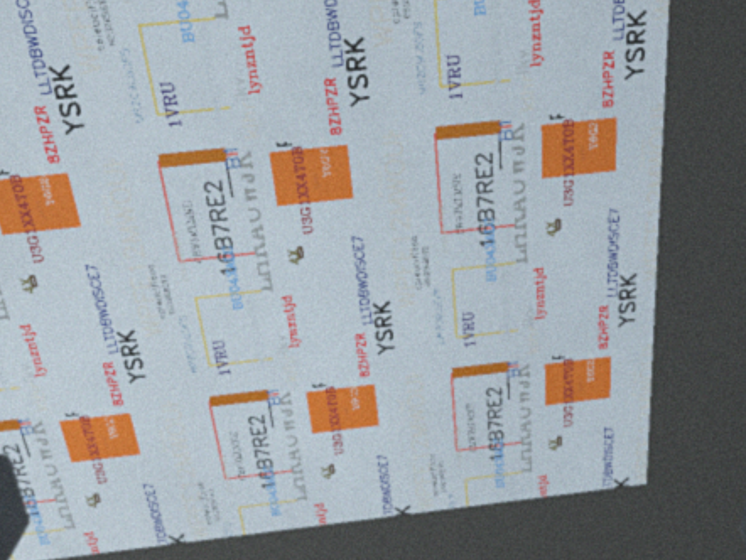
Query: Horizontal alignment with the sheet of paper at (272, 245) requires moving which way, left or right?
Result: Left.
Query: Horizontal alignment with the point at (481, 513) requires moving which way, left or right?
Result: Right.
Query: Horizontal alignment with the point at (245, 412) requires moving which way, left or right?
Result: Left.
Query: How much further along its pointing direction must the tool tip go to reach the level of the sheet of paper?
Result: Approximately 172 millimeters.
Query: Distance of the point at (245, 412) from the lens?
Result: Approximately 324 millimeters.
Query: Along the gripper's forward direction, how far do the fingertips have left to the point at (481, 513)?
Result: Approximately 173 millimeters.
